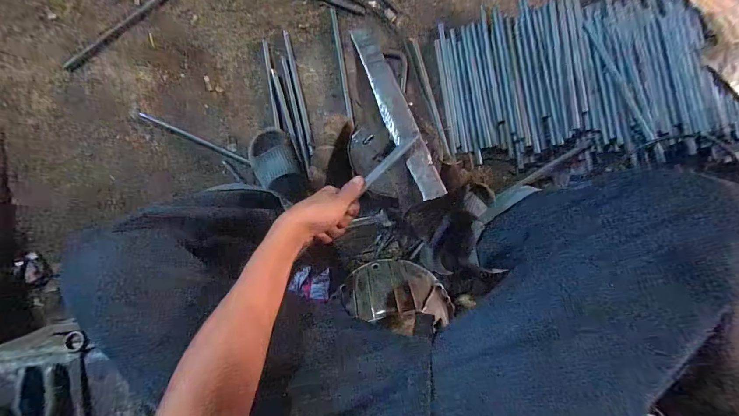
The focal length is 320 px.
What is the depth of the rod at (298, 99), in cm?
83.9
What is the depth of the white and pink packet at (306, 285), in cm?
85.0
